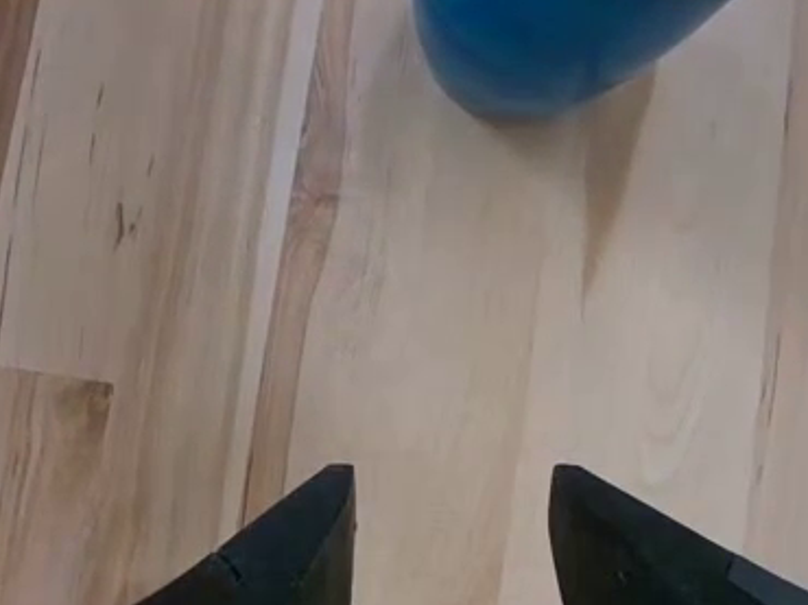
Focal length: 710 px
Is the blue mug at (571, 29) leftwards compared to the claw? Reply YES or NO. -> NO
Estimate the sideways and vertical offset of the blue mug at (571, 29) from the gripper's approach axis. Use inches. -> 1.2 in to the right; 3.0 in up
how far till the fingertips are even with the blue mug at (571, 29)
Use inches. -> 3.4 in
